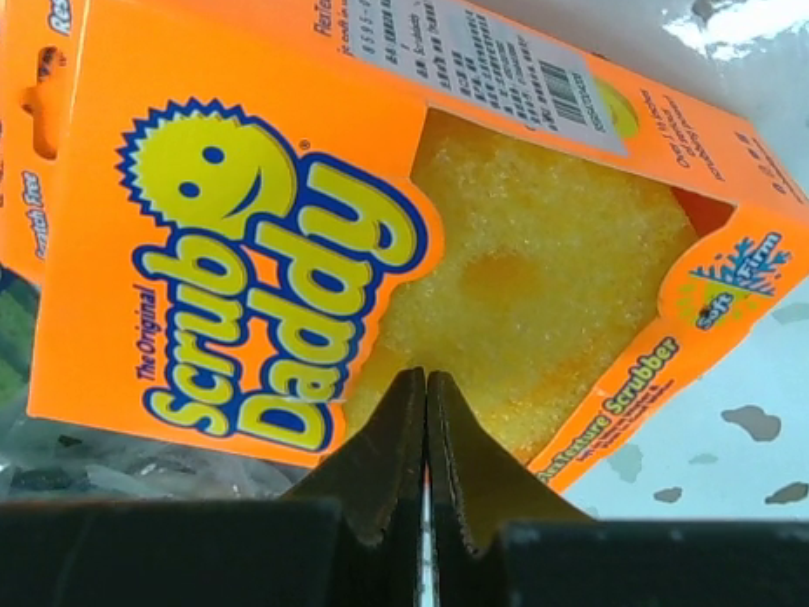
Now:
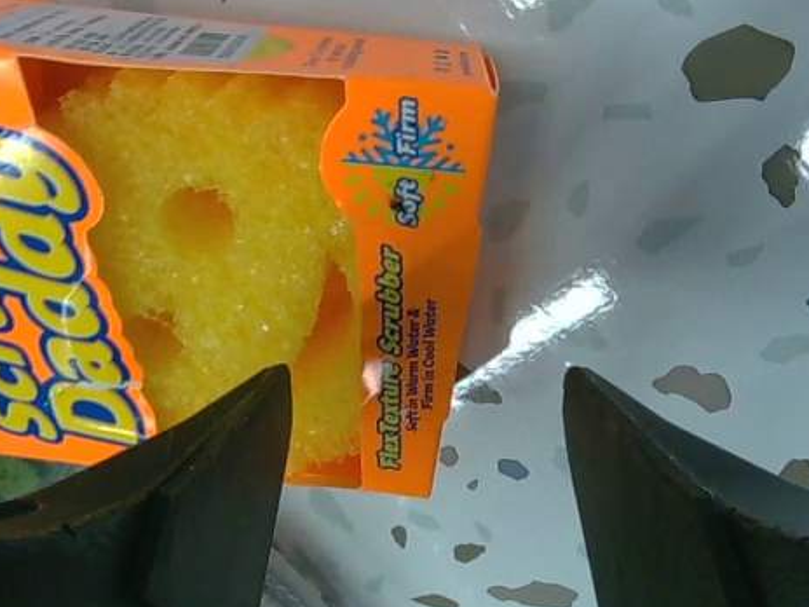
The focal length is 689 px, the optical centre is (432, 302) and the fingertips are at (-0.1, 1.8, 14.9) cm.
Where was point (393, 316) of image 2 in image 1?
[634, 387]
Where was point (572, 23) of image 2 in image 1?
out of view
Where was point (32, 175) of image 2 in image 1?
[370, 223]
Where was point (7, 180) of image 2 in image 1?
[335, 220]
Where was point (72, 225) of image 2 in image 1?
[385, 275]
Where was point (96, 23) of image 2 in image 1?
[438, 25]
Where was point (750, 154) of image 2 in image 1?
out of view
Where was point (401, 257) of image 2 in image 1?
[678, 349]
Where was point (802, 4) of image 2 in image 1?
out of view
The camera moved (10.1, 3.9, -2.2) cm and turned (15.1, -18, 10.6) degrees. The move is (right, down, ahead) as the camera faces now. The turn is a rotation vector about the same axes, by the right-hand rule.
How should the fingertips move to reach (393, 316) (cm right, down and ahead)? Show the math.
In image 1: (634, 387)
Lens distortion: small
With the camera's turn undone = (634, 387) rotated by (-15.1, 18, -10.6) degrees = (965, 542)
Shift in x = 965 - 393 = 572 px
Pixels from centre = 965 - 432 = 533 px
Depth = (focal length * move right - pixels from centre * move ahead) / shift = (689 * 10.1 - 533 * (-2.2)) / 572 = (6958.9 - (-1172.6)) / 572 = 8131.5 / 572 = 14.2 cm
Right of the camera = (x - centre x) * depth / focal length = (393 - 432) * 14.2 / 689 = -0.8 cm
Down from the camera = (y - centre y) * depth / focal length = (316 - 302) * 14.2 / 689 = 0.3 cm
Offset = (right, down, depth) - fingertips = (-0.8, 0.3, 14.2) - (-0.1, 1.8, 14.9) = (-0.7, -1.5, -0.7) cm
Would the fingertips close on that exact spot? maybe
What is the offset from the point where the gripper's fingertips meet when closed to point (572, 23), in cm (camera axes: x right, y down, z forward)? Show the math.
In image 1: out of view, so can't triangulate
Depth ~ 15.2 cm
Right of the camera = (x - centre x) * depth / focal length = (572 - 432) * 15.2 / 689 = 3.1 cm
Down from the camera = (y - centre y) * depth / focal length = (23 - 302) * 15.2 / 689 = -6.2 cm
Offset = (right, down, depth) - fingertips = (3.1, -6.2, 15.2) - (-0.1, 1.8, 14.9) = (3.2, -8.0, 0.3) cm
Would the fingertips close on that exact spot? no
